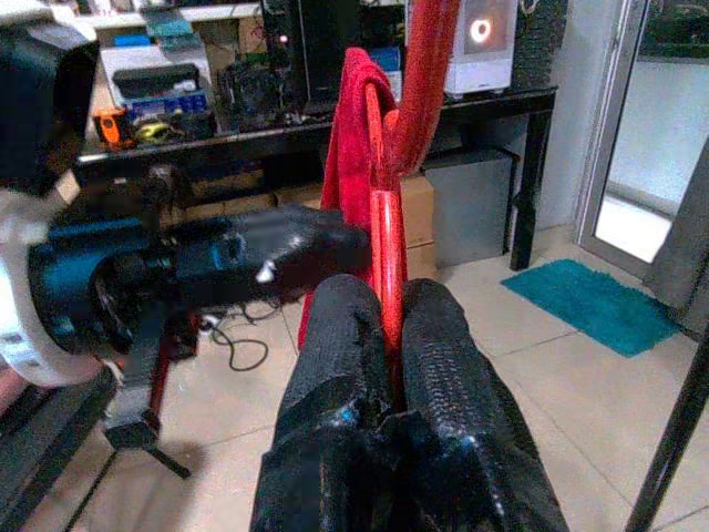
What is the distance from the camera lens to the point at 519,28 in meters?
1.162

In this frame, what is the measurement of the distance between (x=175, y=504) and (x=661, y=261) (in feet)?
4.203

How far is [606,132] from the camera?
4.567 ft

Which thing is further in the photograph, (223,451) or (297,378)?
(223,451)

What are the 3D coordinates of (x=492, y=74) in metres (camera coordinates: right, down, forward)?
(0.360, -0.489, 1.182)

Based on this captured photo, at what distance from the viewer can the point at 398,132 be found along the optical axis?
0.254ft

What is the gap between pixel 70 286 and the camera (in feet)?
0.464

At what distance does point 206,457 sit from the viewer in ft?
3.307

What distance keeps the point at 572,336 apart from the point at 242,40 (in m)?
1.296

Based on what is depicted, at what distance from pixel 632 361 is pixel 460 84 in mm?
822

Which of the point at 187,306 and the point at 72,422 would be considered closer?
the point at 187,306

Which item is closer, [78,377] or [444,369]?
[444,369]

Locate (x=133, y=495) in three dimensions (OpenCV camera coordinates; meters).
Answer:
(-0.477, 0.506, 0.956)

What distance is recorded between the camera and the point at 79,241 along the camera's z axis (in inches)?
5.62

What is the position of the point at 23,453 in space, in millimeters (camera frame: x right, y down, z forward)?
(-547, 319, 737)

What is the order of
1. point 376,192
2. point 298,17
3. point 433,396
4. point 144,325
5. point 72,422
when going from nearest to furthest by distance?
point 433,396, point 376,192, point 144,325, point 72,422, point 298,17

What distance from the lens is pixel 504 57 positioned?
1.171 metres

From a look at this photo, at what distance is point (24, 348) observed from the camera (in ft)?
0.473

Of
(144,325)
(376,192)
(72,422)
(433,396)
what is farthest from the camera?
(72,422)

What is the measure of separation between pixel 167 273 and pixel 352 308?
99mm

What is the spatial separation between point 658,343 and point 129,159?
4.525 ft

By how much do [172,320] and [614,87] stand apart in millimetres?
1538

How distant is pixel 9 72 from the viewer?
0.378 feet
